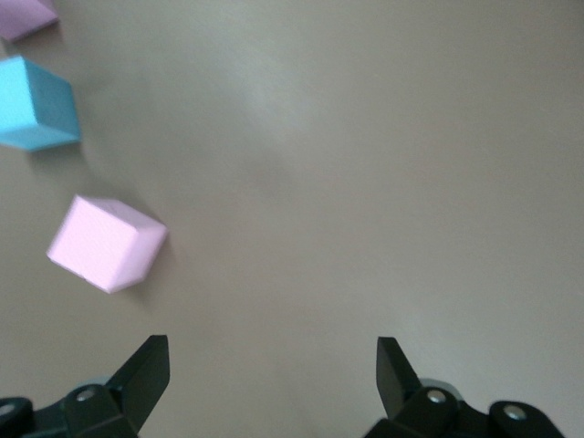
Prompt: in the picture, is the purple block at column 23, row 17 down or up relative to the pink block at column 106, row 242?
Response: up

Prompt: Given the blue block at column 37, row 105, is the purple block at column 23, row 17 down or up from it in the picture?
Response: up

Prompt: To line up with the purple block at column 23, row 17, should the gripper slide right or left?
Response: left

